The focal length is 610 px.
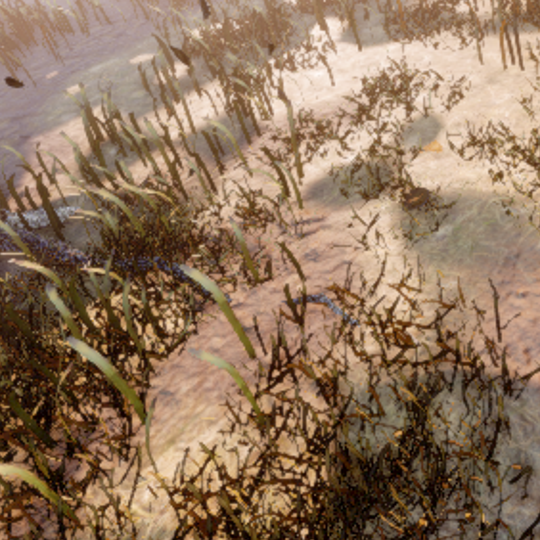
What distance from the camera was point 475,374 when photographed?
15.6 ft

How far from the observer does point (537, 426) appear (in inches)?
176

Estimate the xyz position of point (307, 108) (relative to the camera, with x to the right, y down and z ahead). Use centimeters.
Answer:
(62, -272, 1010)

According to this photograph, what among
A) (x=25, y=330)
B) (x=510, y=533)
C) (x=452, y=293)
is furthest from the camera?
(x=25, y=330)

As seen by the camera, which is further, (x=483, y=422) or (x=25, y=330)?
(x=25, y=330)

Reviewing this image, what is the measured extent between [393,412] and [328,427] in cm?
54

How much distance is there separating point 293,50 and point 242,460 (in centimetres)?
916

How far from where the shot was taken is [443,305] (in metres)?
5.51

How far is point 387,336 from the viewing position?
5357mm

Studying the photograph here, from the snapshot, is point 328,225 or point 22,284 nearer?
point 328,225

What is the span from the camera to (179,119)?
417 inches

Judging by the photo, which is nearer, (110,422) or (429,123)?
(110,422)

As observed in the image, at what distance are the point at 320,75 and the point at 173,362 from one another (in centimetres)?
648

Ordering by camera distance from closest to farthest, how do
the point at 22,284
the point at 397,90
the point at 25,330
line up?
1. the point at 25,330
2. the point at 22,284
3. the point at 397,90

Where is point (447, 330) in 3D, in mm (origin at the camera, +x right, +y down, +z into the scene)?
(1508, 502, 5204)

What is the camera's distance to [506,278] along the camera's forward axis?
562cm

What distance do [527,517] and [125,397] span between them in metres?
3.42

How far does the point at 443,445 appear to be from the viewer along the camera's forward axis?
185 inches

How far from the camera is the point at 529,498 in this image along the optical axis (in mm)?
4132

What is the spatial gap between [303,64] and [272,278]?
598 centimetres

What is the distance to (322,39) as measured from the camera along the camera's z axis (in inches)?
485

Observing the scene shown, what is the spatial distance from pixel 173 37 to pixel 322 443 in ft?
40.7

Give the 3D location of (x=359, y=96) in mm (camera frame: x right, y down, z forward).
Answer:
(1439, -2831, 9683)
